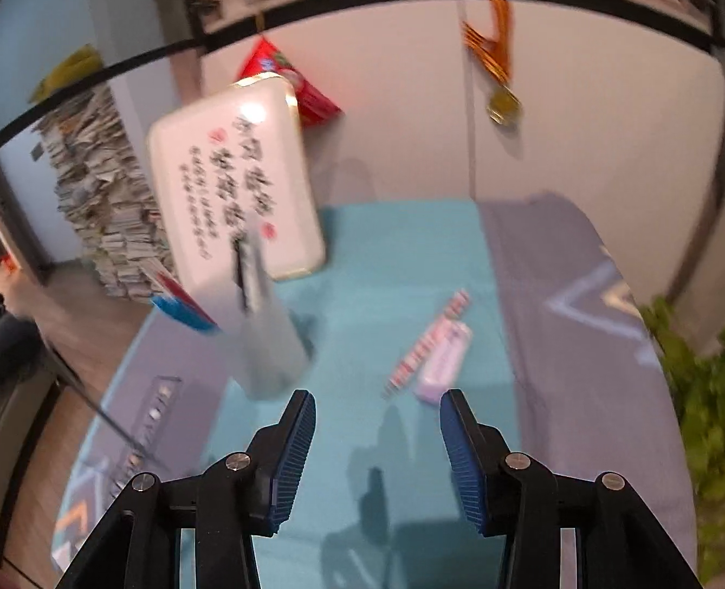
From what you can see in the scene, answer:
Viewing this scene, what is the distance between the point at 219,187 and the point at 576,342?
0.404m

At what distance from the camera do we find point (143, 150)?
2.072 feet

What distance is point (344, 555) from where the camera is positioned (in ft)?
0.551

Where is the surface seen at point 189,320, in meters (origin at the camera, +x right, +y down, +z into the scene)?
(-0.113, 0.016, 0.196)

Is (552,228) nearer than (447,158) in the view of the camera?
Yes

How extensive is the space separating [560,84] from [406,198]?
379 mm

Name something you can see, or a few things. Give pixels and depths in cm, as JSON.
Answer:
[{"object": "white board", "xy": [231, 179], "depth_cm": 34.6}]

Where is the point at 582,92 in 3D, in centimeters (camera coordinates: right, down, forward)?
(36.2, -34.9, 39.4)

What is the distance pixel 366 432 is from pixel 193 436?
0.157 metres

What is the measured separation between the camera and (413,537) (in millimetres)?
171

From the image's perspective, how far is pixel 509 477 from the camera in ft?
0.219

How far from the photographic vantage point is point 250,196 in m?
0.353

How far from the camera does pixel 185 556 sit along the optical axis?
0.169 m

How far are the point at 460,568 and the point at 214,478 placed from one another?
0.177 m

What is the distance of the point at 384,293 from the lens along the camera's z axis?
0.338m

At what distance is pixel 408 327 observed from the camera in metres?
0.301

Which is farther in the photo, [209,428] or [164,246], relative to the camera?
[164,246]

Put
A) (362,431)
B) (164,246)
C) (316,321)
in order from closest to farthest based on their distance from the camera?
(362,431), (316,321), (164,246)
